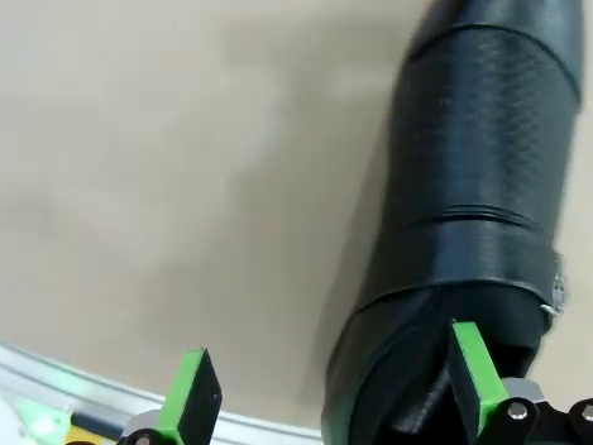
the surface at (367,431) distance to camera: 6.0 in
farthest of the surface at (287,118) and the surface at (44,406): the surface at (44,406)
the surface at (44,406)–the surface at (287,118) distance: 16.5 in
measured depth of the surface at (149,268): 8.8 in
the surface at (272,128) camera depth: 8.1 in
